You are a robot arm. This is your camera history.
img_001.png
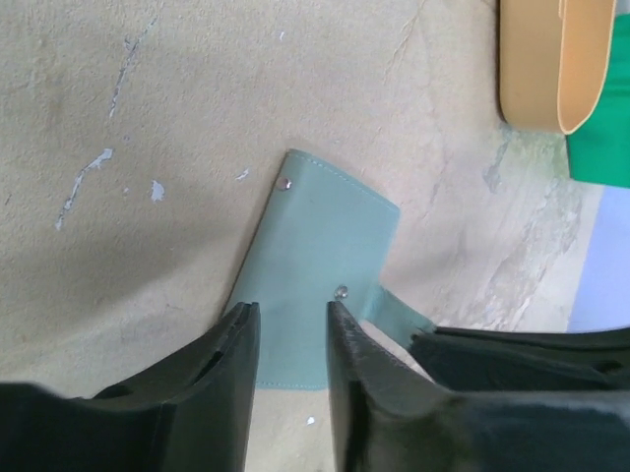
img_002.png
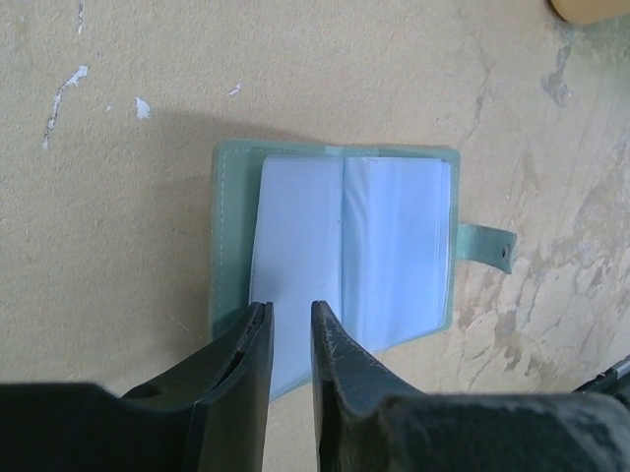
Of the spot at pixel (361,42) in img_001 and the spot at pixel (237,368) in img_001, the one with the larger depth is the spot at pixel (361,42) in img_001.
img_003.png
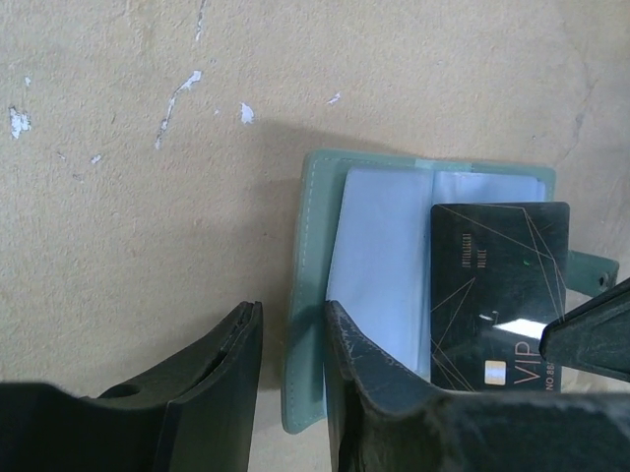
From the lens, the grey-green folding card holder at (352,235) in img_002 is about 19.1 cm away.
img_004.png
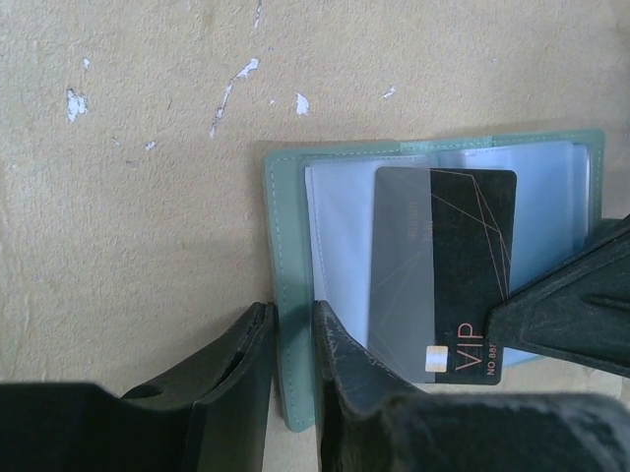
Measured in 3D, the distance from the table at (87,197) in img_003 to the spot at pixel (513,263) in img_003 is 16.3 cm.
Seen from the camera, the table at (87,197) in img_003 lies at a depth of 13.6 cm.
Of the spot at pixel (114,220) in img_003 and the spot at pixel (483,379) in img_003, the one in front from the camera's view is the spot at pixel (114,220) in img_003.
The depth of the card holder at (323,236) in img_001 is 20.9 cm.
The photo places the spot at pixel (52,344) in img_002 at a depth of 14.4 cm.
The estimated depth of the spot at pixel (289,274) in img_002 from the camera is 17.3 cm.
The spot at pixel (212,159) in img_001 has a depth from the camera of 16.4 cm.
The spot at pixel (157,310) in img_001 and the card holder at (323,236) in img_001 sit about 8.5 cm from each other.
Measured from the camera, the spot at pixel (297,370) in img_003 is 16.7 cm away.
